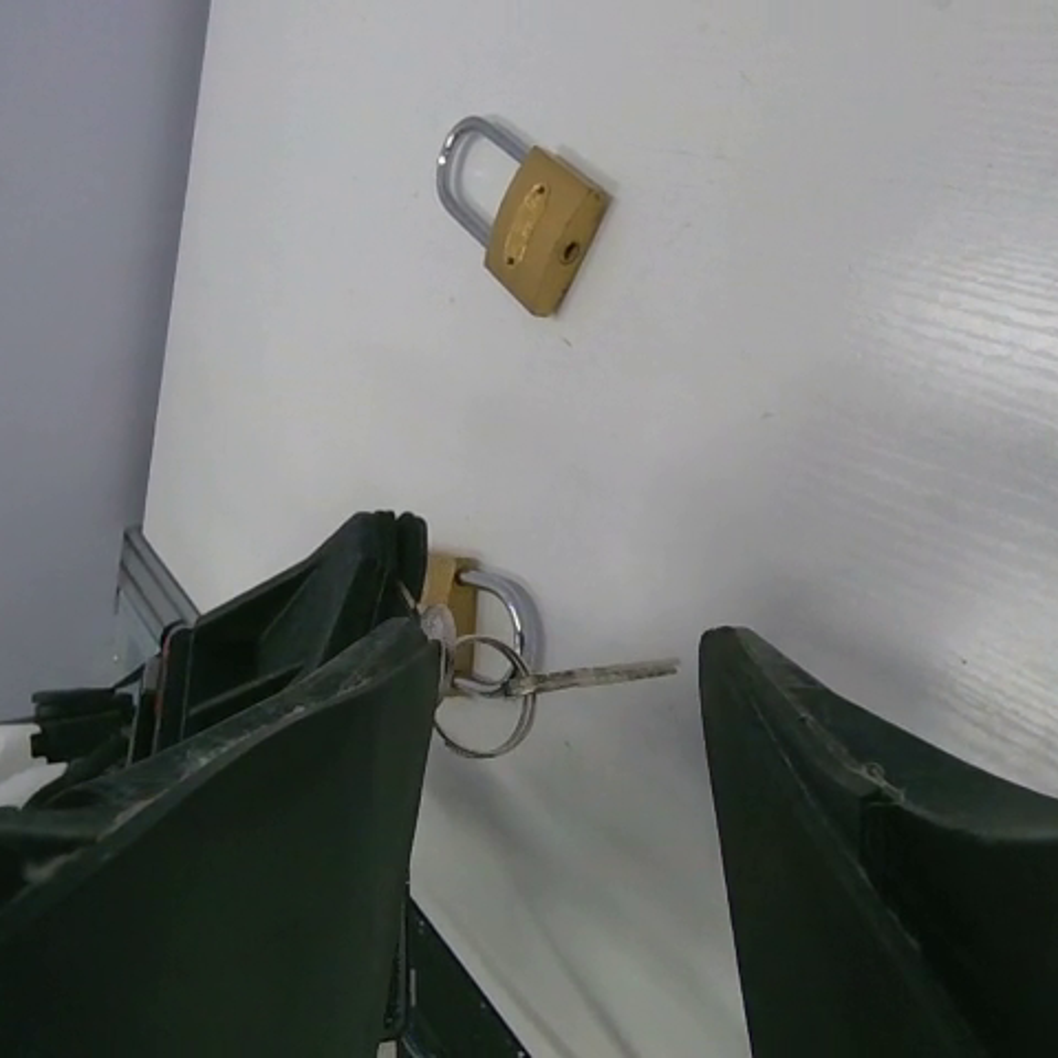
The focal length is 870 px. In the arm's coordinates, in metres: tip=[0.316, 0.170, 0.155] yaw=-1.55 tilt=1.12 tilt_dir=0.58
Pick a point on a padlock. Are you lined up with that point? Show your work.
Padlock: at (538, 236)
Spot straight below the gripper: (943, 589)
Error right in the picture: about -0.160 m
Error up in the picture: about 0.135 m
Picture right, in the arm's axes = (cos(yaw), sin(yaw)) = (cos(-1.55), sin(-1.55)) = (0.021, -1.000)
Picture up, in the arm's axes = (-sin(yaw), cos(yaw)) = (1.000, 0.021)
Move = error right * picture right + error up * picture up = -0.160 * (0.021, -1.000) + 0.135 * (1.000, 0.021) = (0.132, 0.163) m
Target = tip + move = (0.316, 0.170) + (0.132, 0.163) = (0.448, 0.333) m
Distance to move = sqrt(0.132^2 + 0.163^2) = 0.210 m
Lined up (within 0.02 m)? 0.210 >= 0.02, so no
